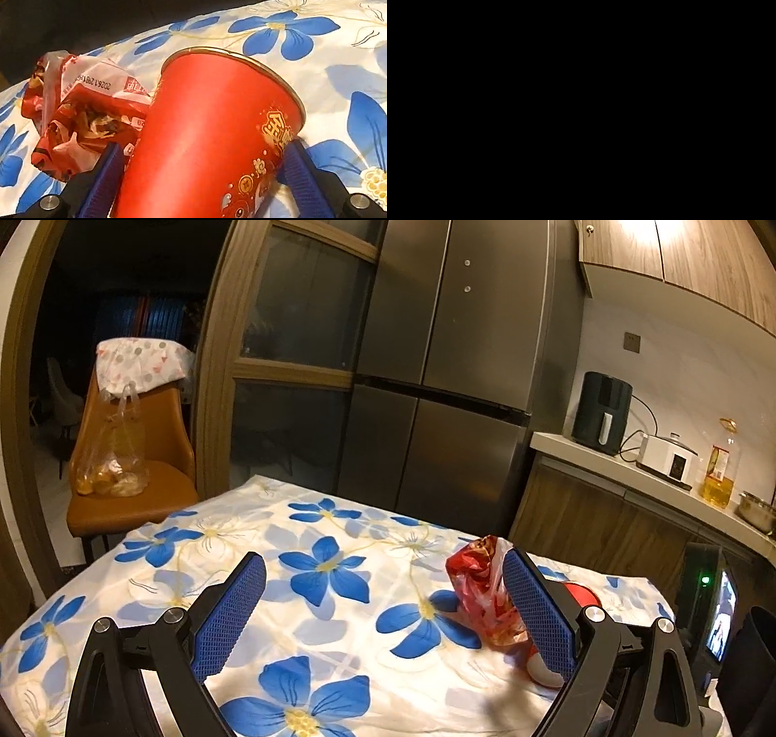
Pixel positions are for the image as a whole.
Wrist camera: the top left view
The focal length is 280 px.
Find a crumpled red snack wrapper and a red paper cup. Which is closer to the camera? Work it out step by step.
Crumpled red snack wrapper: at (84, 117), depth ≈ 14.1 cm
Red paper cup: at (205, 157), depth ≈ 9.7 cm
Compare the depths: 9.7 < 14.1
Answer: red paper cup
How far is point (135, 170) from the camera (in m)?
0.10
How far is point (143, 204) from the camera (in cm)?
8.8
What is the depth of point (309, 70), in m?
0.19
